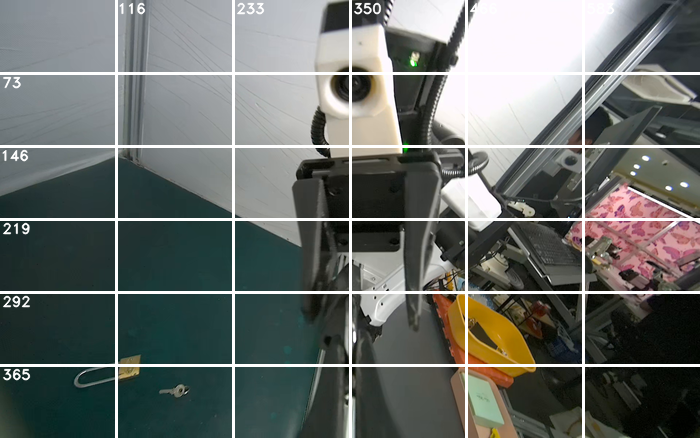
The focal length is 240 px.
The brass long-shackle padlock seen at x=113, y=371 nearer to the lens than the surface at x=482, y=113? yes
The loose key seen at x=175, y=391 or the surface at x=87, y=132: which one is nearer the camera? the loose key seen at x=175, y=391
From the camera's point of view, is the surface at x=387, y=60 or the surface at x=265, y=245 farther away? the surface at x=265, y=245
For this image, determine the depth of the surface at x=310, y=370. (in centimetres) approximately 52.1 centimeters
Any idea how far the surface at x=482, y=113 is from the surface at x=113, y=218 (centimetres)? approximately 91.6 centimeters
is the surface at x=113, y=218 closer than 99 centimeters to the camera yes
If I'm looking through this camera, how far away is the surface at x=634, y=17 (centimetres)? approximately 49.9 centimeters
